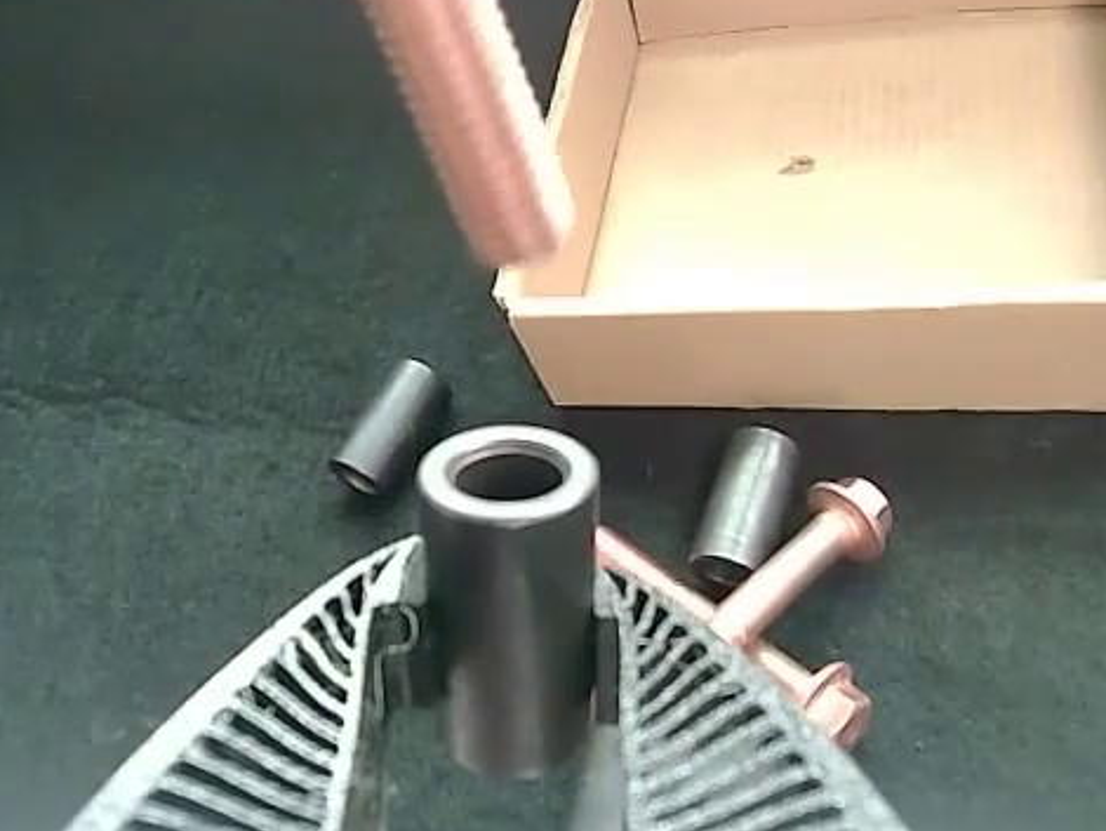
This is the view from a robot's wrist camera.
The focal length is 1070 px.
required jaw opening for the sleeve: 18 millimeters
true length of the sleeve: 41 millimeters
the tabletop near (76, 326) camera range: 384 millimeters
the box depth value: 255 millimeters
